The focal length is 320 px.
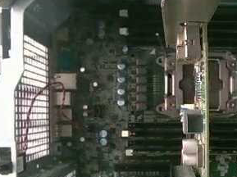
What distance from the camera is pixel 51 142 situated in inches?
13.87

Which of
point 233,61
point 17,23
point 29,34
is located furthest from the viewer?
point 233,61

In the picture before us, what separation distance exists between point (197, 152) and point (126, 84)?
23.6cm

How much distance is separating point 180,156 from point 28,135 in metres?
0.168

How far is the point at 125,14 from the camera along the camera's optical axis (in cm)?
37.1

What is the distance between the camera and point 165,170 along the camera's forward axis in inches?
14.39

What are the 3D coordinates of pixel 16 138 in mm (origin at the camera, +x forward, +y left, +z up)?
(241, 72, -36)

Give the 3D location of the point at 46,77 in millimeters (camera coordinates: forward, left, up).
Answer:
(353, 72, 10)

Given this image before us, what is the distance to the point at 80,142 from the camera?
38.0 centimetres

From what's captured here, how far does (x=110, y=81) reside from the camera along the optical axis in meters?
0.384

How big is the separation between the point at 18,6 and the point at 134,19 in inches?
5.96

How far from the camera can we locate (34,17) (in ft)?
0.965

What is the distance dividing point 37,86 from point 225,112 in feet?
0.667

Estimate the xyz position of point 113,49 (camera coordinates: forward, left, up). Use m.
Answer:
(0.386, 0.004, 0.044)

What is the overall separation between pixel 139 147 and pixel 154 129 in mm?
26

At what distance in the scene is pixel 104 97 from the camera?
1.258ft

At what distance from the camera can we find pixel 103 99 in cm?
38.3

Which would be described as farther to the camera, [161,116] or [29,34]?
[161,116]

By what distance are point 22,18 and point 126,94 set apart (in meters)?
0.154

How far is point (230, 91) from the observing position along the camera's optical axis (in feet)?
1.181

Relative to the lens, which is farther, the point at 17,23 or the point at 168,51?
the point at 168,51

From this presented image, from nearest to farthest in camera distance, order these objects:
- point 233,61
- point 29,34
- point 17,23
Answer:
1. point 17,23
2. point 29,34
3. point 233,61
